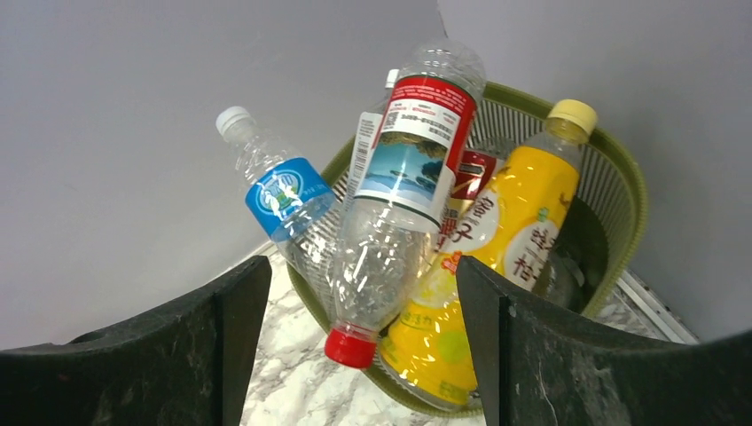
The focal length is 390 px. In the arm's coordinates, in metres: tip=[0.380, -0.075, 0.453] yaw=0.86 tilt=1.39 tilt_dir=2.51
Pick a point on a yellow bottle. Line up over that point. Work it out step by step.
Yellow bottle: pixel (505, 234)
Going straight down, the gripper lands at: (433, 321)
Error right in the picture ≈ 0.050 m
Error up in the picture ≈ 0.047 m
Picture right, in the arm's axes = (cos(yaw), sin(yaw)) = (cos(0.86), sin(0.86)) = (0.652, 0.758)
Picture up, in the arm's axes = (-sin(yaw), cos(yaw)) = (-0.758, 0.652)
Move = error right × picture right + error up × picture up = 0.050 × (0.652, 0.758) + 0.047 × (-0.758, 0.652) = (-0.003, 0.069) m
Goal = tip + move = (0.380, -0.075) + (-0.003, 0.069) = (0.377, -0.006) m
Length of the move = √((-0.003)² + 0.069²) = 0.069 m
Already lined up (within 0.02 m)? 0.069 ≥ 0.02, so no
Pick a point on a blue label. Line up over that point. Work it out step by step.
Blue label: pixel (293, 184)
Going straight down, the gripper lands at: (433, 321)
Error right in the picture ≈ -0.098 m
Error up in the picture ≈ 0.111 m
Picture right, in the arm's axes = (cos(yaw), sin(yaw)) = (cos(0.86), sin(0.86)) = (0.652, 0.758)
Picture up, in the arm's axes = (-sin(yaw), cos(yaw)) = (-0.758, 0.652)
Move = error right × picture right + error up × picture up = -0.098 × (0.652, 0.758) + 0.111 × (-0.758, 0.652) = (-0.148, -0.002) m
Goal = tip + move = (0.380, -0.075) + (-0.148, -0.002) = (0.232, -0.077) m
Length of the move = √((-0.148)² + (-0.002)²) = 0.148 m
Already lined up (within 0.02 m)? 0.148 ≥ 0.02, so no
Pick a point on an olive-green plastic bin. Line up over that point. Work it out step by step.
Olive-green plastic bin: pixel (604, 225)
Going straight down, the gripper lands at: (433, 321)
Error right in the picture ≈ 0.125 m
Error up in the picture ≈ 0.089 m
Picture right, in the arm's axes = (cos(yaw), sin(yaw)) = (cos(0.86), sin(0.86)) = (0.652, 0.758)
Picture up, in the arm's axes = (-sin(yaw), cos(yaw)) = (-0.758, 0.652)
Move = error right × picture right + error up × picture up = 0.125 × (0.652, 0.758) + 0.089 × (-0.758, 0.652) = (0.014, 0.153) m
Goal = tip + move = (0.380, -0.075) + (0.014, 0.153) = (0.394, 0.078) m
Length of the move = √(0.014² + 0.153²) = 0.154 m
Already lined up (within 0.02 m)? 0.154 ≥ 0.02, so no
